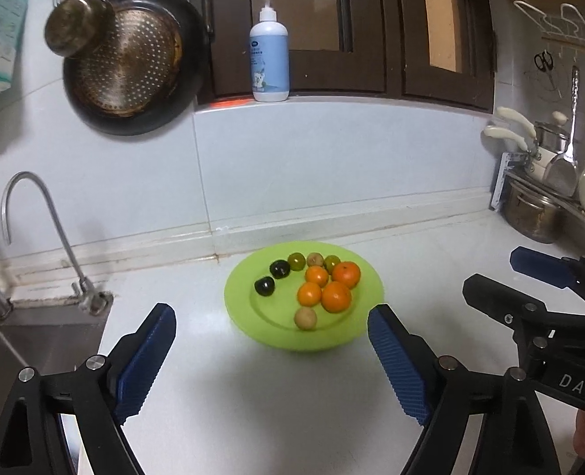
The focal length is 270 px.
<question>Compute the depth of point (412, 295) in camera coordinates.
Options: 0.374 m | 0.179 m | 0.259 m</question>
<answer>0.374 m</answer>
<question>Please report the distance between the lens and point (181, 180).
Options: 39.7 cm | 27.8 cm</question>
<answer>39.7 cm</answer>
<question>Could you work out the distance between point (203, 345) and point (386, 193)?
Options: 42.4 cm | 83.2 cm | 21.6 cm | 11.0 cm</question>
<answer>42.4 cm</answer>
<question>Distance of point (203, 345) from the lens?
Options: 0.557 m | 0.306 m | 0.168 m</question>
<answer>0.306 m</answer>
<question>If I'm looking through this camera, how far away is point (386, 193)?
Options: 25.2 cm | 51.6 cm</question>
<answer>51.6 cm</answer>
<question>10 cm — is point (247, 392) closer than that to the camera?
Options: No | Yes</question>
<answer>No</answer>
